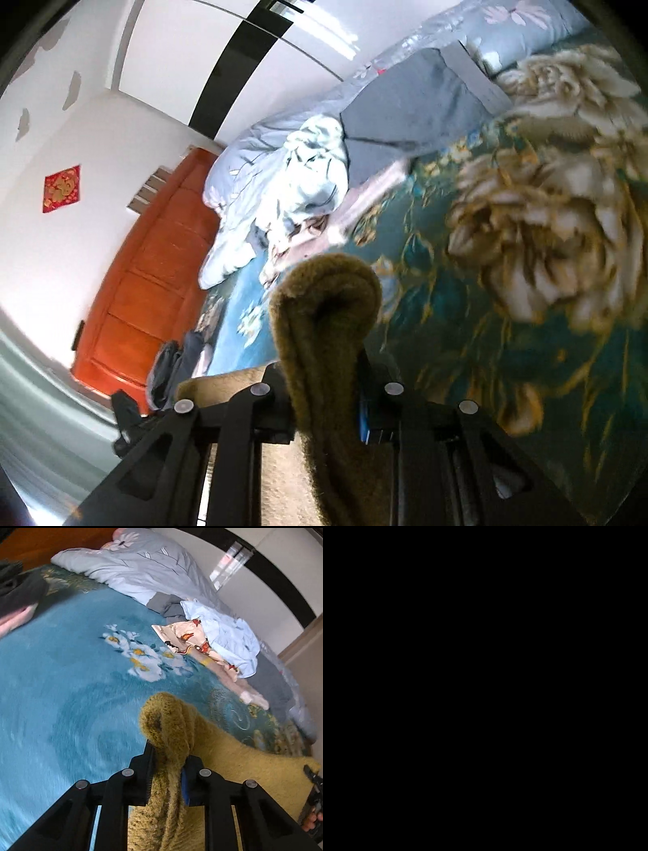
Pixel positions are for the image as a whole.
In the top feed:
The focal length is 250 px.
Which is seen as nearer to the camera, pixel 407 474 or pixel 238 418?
pixel 407 474

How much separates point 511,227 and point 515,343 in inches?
2.74

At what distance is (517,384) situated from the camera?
84 mm

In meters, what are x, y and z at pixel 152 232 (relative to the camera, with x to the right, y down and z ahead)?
(-0.859, -0.227, 1.031)

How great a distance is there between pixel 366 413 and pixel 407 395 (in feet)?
0.054

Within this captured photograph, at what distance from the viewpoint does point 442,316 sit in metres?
0.138

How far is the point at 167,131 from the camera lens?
118.6 cm

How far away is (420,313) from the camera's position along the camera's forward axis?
0.152 metres

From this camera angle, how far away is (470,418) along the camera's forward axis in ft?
0.218

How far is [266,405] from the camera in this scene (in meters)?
0.082

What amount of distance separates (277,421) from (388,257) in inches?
6.03

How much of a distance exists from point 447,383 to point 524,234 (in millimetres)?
98

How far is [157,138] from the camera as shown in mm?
1152

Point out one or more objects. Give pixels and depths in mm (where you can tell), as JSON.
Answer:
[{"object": "orange-red wooden headboard", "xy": [146, 276], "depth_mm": 981}, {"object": "grey folded cloth", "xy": [405, 113]}, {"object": "small red square decoration", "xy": [62, 189]}]

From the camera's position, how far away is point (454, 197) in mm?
162

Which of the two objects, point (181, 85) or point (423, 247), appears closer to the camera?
point (423, 247)

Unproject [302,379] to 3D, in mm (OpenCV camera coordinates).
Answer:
(-7, 37, 85)

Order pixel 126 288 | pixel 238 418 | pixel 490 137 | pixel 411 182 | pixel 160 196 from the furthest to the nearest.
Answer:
pixel 160 196
pixel 126 288
pixel 411 182
pixel 490 137
pixel 238 418
